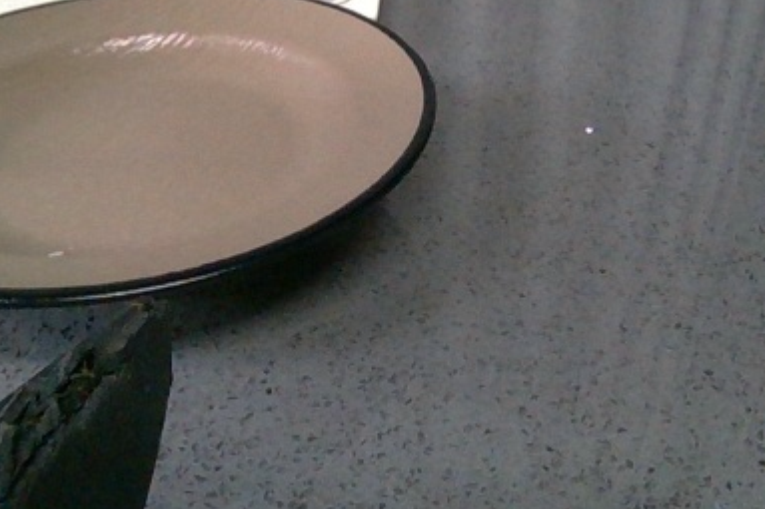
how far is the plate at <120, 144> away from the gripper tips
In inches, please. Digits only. 10.3
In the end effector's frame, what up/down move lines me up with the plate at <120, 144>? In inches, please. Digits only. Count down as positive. 3.7
